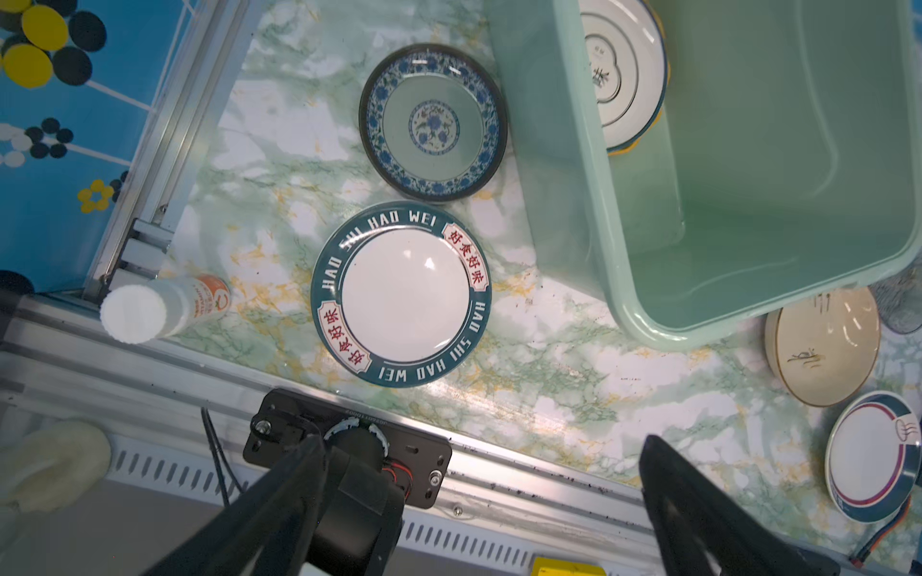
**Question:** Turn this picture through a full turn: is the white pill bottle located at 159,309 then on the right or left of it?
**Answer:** left

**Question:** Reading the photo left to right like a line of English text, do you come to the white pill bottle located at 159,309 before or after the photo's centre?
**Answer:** before

